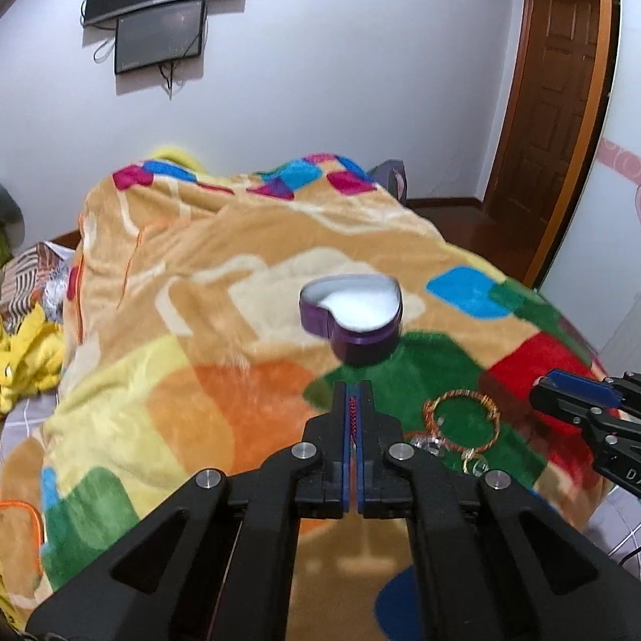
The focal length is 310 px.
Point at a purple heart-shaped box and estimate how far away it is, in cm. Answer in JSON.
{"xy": [357, 311], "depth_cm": 27.6}
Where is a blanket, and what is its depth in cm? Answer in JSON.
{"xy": [193, 368], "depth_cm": 20.6}
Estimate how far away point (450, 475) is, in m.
0.073
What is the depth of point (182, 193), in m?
0.526
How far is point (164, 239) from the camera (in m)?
0.454
